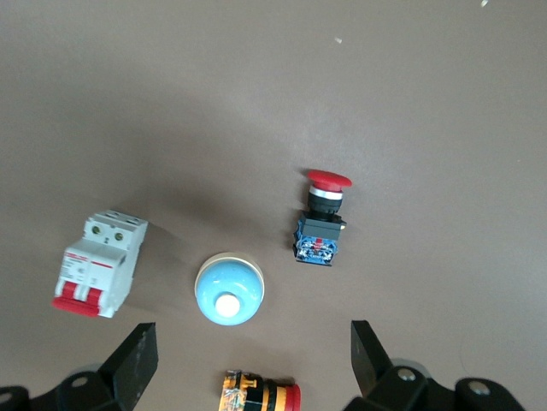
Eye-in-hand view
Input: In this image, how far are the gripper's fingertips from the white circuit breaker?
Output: 138mm.
